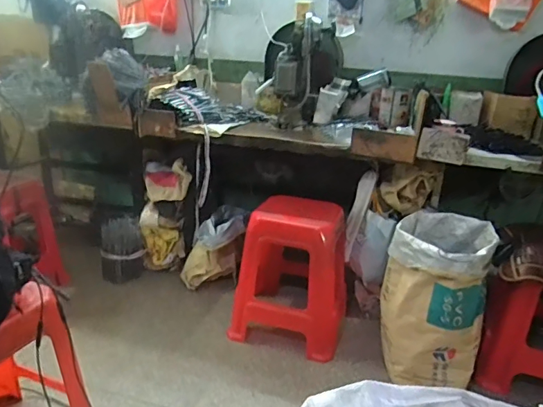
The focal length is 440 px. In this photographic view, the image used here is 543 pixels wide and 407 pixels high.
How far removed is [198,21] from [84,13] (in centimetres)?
53.6

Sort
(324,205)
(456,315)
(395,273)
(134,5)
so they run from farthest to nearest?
(134,5)
(324,205)
(395,273)
(456,315)

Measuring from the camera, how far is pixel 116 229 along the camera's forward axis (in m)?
2.02

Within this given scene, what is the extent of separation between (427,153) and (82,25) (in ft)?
5.41

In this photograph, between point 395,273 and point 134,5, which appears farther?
point 134,5

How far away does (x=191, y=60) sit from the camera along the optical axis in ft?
7.32

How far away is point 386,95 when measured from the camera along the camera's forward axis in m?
2.01

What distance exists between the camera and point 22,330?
0.92 m

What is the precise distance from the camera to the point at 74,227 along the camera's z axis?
2.29 meters

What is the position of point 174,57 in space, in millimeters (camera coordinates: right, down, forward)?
(-505, -757, 2298)

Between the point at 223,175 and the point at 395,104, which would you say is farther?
the point at 223,175

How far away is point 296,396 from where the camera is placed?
1.44 m

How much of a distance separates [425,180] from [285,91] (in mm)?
680

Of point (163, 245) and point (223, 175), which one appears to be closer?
point (163, 245)

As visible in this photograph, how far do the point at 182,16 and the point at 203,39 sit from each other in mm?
190

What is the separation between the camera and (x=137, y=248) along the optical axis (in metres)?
2.06

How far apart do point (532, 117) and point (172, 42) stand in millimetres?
1724

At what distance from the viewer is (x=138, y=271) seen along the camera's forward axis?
2.05 metres

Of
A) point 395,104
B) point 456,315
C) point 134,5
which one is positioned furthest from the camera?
point 134,5

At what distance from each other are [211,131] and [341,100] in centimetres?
61.6

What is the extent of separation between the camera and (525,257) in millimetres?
1442

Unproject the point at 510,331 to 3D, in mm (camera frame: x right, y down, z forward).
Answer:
(799, 430, 1483)

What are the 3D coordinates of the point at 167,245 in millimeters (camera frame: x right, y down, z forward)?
(-493, 198, 2095)
